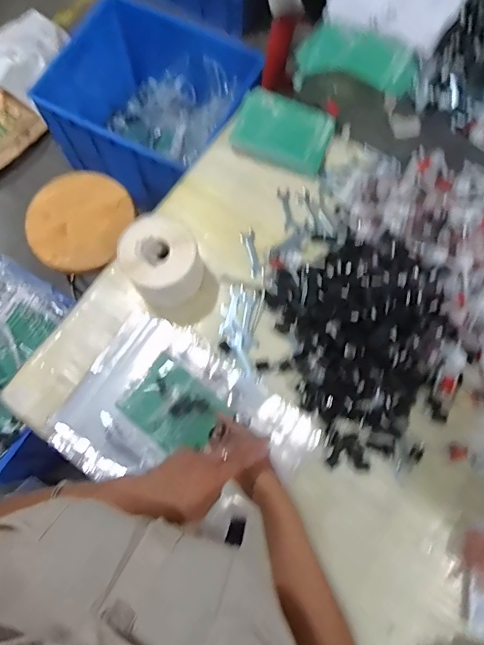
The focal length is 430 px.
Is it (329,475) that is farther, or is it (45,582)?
(329,475)

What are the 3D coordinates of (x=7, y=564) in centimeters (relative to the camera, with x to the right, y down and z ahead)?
(-15.0, 15.5, 27.8)

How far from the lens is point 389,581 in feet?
2.214

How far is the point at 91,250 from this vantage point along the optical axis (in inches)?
44.91

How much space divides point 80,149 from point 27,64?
1.165 ft

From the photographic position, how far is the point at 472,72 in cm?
85.6

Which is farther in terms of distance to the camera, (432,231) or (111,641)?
(432,231)

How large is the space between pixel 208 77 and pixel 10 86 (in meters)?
0.712

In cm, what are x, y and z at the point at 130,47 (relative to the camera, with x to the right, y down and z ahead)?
(-38.1, -94.0, 148.2)

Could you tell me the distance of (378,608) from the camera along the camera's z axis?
66.7 cm

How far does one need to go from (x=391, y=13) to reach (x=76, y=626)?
42.47 inches

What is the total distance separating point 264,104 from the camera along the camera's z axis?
884 millimetres

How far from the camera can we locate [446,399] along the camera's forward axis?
71.6 cm

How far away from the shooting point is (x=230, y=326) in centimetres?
77.2

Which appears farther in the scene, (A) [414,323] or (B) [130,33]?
(B) [130,33]

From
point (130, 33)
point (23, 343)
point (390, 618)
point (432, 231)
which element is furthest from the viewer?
point (130, 33)

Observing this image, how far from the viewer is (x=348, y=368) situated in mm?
720

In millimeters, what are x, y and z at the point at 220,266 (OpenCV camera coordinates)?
(-40, -103, 801)

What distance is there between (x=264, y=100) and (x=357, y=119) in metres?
0.192

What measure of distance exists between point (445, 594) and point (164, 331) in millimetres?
609

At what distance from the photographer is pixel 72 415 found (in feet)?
2.405

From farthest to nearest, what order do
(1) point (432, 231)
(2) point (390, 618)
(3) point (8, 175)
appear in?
(3) point (8, 175), (1) point (432, 231), (2) point (390, 618)

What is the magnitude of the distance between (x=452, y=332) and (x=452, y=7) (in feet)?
2.198
